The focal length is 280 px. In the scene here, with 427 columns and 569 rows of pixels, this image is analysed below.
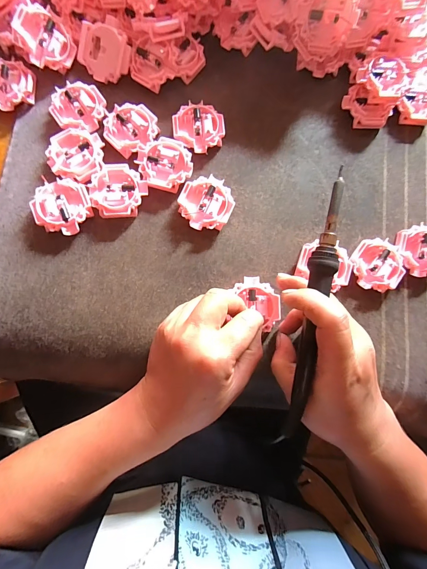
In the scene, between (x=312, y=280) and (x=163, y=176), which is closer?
(x=312, y=280)

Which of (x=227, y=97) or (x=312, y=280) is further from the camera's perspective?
(x=227, y=97)

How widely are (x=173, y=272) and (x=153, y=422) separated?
0.134m

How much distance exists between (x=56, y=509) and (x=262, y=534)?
175 millimetres

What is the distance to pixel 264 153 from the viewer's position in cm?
30.6

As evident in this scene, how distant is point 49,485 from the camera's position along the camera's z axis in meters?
0.221

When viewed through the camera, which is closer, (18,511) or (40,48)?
(18,511)

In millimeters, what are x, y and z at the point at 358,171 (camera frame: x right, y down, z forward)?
(161, -125, 313)

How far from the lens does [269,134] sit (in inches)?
12.29

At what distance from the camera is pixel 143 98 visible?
30.9 centimetres

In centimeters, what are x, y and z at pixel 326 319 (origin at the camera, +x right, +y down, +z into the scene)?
(7.6, 2.4, 18.7)

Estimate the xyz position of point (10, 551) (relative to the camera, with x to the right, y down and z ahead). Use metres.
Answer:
(-0.162, 0.212, 0.216)

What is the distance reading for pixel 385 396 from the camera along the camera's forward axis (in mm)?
276

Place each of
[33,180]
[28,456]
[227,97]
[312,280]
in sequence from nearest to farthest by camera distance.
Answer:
[312,280]
[28,456]
[33,180]
[227,97]

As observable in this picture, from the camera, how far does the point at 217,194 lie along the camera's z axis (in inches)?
10.94

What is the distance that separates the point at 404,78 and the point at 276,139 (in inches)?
5.97

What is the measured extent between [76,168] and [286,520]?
38.8 cm

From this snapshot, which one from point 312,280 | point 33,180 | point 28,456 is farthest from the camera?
point 33,180

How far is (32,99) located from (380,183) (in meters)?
0.383

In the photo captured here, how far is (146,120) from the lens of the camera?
0.287 m

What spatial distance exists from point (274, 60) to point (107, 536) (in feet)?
1.634

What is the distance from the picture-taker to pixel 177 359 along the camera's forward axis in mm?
204

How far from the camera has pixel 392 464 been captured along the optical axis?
22.4cm
